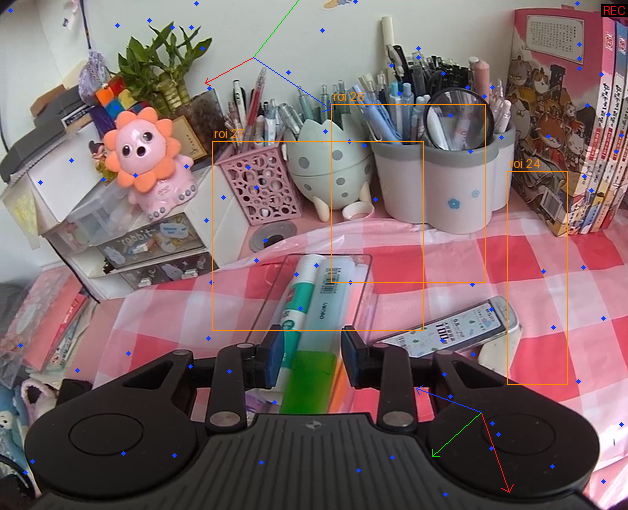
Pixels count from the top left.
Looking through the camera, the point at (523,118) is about 23.8 cm away.
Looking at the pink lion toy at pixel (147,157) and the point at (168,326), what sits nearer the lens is the pink lion toy at pixel (147,157).
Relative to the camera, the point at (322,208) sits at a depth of 32.0 cm.
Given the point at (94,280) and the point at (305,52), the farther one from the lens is the point at (94,280).
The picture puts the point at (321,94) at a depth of 28.8 cm.
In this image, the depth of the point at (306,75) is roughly 28.5 cm.
